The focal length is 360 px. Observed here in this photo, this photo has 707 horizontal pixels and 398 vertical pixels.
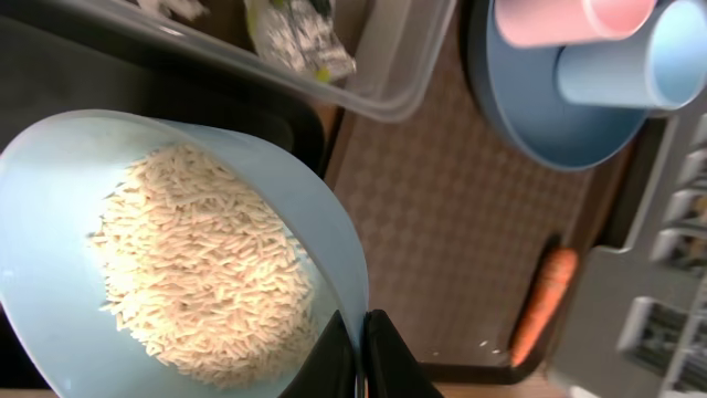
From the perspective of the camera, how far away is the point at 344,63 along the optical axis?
0.19 meters

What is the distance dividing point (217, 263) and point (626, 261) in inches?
15.85

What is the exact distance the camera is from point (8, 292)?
4.69 inches

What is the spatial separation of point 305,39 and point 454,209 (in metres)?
0.19

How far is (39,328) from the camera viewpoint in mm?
125

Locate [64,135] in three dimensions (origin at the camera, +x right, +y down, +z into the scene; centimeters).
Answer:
(-8.8, -1.9, 10.7)

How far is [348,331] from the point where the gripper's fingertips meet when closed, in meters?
0.02

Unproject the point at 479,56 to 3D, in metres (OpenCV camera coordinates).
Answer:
(0.090, -0.104, 0.261)

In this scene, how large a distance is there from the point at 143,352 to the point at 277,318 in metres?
0.06

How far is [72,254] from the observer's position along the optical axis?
134 mm

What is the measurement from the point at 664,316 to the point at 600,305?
54mm

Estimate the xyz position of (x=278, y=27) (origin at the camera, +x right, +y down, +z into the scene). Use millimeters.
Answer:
(-38, -85, 176)

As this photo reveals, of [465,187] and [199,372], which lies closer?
[199,372]

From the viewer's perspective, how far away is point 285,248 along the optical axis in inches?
5.56

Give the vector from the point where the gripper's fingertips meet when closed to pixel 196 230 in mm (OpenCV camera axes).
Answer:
(-63, -22, 47)

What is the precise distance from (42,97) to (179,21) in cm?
8.3

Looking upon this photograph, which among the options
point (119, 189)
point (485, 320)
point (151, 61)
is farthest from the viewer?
point (485, 320)

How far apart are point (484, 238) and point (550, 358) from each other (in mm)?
195

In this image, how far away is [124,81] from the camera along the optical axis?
0.20m

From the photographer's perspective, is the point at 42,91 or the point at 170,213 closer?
the point at 170,213

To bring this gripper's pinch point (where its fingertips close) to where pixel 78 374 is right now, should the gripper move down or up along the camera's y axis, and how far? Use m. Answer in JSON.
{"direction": "down", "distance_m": 0.030}

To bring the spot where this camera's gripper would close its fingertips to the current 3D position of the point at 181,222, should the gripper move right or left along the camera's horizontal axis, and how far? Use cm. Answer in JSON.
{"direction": "left", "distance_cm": 6.8}

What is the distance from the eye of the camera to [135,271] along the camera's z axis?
0.14m

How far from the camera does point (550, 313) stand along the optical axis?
35.3 centimetres

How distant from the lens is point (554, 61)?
32.1 centimetres

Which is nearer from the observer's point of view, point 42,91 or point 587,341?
point 42,91

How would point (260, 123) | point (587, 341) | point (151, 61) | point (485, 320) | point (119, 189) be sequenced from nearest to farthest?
point (119, 189), point (151, 61), point (260, 123), point (485, 320), point (587, 341)
